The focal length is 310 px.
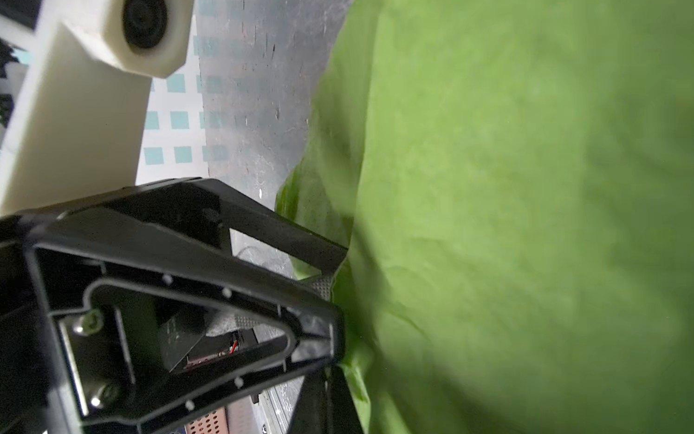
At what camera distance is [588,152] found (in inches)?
1.82

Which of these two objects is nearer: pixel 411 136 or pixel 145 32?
pixel 411 136

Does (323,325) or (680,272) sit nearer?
(680,272)

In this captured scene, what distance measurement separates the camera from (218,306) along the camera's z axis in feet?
0.269

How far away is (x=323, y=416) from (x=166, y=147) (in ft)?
2.012

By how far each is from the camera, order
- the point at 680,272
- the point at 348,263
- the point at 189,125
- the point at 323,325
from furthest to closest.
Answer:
the point at 189,125 → the point at 348,263 → the point at 323,325 → the point at 680,272

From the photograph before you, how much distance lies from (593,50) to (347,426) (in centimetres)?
7.7

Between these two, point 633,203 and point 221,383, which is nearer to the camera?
point 633,203

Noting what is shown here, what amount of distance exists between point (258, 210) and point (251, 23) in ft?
0.494

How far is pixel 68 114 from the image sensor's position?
0.283ft

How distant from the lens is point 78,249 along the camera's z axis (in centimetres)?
7.2

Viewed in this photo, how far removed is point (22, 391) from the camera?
0.078m

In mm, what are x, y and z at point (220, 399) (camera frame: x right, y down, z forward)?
(-37, 49, 88)

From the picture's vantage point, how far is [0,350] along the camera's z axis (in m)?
0.072

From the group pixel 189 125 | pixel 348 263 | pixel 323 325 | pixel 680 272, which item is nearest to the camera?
pixel 680 272

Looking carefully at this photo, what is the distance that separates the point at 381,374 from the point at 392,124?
6.6 cm

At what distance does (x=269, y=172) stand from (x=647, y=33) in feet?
0.631

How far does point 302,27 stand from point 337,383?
13.5 centimetres

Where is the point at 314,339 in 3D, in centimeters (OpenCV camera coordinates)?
(-0.9, 3.1, 8.6)

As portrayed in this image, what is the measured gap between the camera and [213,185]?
0.430 ft

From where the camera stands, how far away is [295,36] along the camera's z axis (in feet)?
0.486

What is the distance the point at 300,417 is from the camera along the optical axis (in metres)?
0.073

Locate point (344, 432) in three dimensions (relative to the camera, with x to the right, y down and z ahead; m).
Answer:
(-0.001, 0.044, 0.069)
